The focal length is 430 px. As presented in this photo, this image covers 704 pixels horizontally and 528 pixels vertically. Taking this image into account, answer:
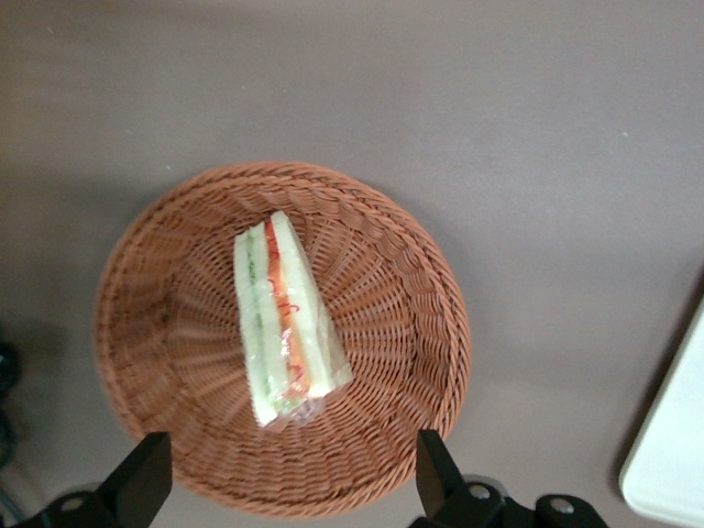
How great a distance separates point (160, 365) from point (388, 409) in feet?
0.670

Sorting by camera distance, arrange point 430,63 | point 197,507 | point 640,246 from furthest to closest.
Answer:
1. point 197,507
2. point 640,246
3. point 430,63

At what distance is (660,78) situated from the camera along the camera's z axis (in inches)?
12.82

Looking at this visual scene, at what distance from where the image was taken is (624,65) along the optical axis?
0.324 metres

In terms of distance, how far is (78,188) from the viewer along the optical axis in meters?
0.360

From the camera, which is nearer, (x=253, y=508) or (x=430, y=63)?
(x=430, y=63)

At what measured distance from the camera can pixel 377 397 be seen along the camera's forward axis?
374 millimetres

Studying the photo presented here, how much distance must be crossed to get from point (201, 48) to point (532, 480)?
1.569ft

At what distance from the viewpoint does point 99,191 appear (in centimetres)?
36.0

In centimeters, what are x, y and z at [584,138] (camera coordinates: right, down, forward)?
(18.2, -10.4, 33.6)

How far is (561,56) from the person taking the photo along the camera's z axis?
32.5 centimetres

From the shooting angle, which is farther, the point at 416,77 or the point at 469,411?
the point at 469,411

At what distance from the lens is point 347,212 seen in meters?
0.320

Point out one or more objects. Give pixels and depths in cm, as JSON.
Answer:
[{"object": "basket", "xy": [435, 297], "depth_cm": 31.8}, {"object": "sandwich", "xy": [282, 319], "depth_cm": 27.5}]

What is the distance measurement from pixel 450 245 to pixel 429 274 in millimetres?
65

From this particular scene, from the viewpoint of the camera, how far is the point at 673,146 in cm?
33.5

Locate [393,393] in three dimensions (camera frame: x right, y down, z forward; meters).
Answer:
(0.033, 0.109, 0.374)

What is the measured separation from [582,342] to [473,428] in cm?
12.4
